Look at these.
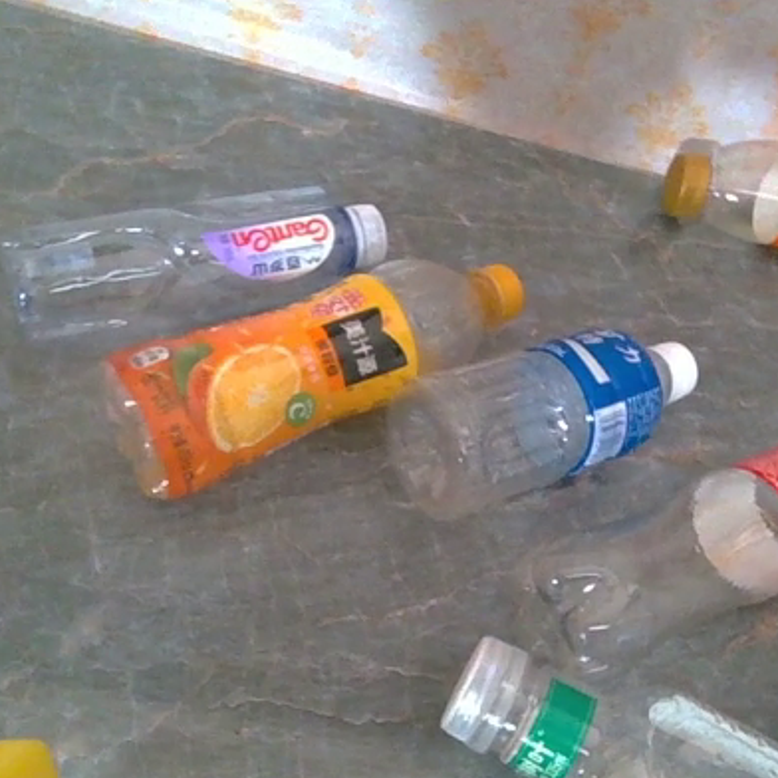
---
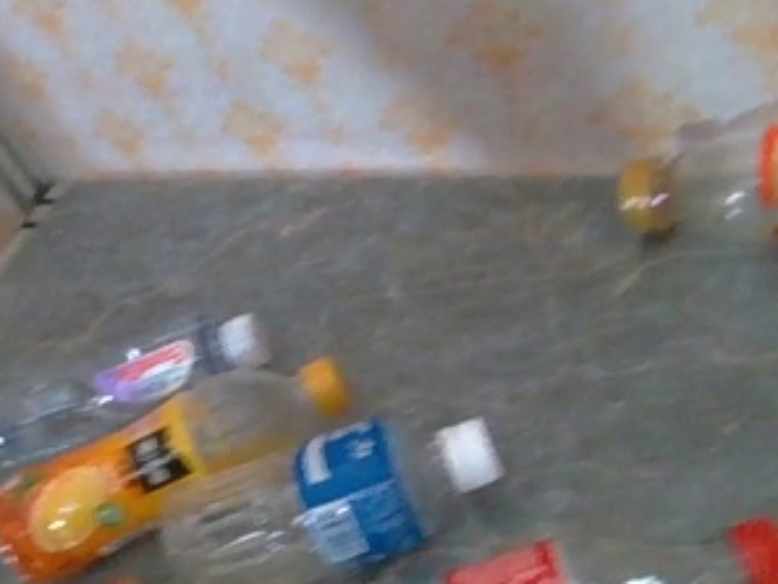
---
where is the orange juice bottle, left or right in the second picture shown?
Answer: left
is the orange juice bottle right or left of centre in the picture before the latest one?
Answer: left
